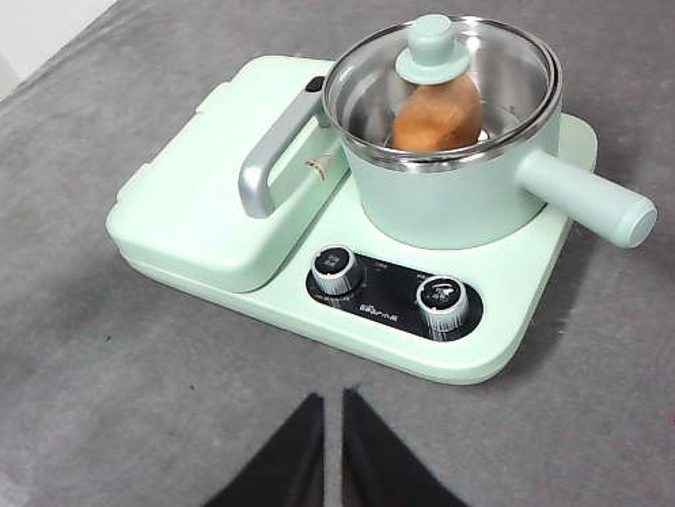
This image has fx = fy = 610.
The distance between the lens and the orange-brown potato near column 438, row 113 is 41.9 cm.
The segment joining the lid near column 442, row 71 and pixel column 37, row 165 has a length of 57.4 cm.
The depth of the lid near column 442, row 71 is 41.1 cm.
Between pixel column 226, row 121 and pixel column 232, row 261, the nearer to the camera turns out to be pixel column 232, row 261.
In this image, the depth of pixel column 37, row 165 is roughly 77.1 cm.
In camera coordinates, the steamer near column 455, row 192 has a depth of 40.0 cm.
